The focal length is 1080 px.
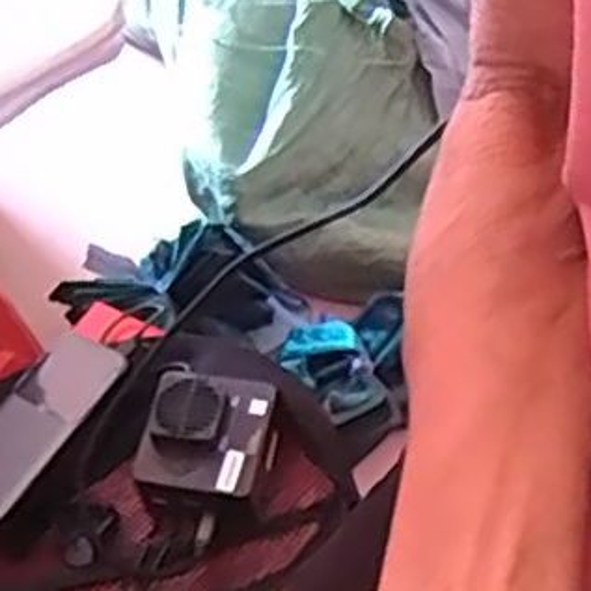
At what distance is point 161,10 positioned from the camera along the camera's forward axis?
1203 mm

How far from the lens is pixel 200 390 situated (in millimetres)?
642

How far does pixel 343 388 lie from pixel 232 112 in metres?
0.313

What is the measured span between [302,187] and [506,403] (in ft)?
2.627

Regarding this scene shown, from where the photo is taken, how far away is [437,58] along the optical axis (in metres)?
1.104

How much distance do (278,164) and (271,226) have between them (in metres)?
0.062

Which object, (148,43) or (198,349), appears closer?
(198,349)

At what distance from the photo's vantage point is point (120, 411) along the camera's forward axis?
66.3cm

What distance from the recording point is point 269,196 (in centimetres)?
108.1

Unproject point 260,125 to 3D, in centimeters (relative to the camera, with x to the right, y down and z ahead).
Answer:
(-3.6, -17.0, 108.3)

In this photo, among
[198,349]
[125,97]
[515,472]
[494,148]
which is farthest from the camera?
[125,97]

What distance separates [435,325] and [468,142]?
6.4 centimetres

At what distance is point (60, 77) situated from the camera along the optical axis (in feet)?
2.604

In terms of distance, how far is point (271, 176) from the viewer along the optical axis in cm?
108.0

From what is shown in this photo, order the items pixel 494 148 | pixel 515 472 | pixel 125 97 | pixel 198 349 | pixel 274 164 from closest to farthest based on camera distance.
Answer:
pixel 515 472 → pixel 494 148 → pixel 198 349 → pixel 274 164 → pixel 125 97

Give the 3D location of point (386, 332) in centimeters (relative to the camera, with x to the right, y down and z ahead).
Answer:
(9.0, 3.7, 105.6)

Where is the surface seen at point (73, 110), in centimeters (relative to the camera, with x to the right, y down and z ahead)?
(-24.1, -20.0, 117.1)

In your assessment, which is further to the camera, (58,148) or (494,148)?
(58,148)

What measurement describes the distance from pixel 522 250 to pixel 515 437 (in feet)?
0.205

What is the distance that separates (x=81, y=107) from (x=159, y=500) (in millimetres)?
645

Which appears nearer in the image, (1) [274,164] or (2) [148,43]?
(1) [274,164]

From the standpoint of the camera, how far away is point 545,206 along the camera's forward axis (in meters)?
0.338

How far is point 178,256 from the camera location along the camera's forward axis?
3.636ft
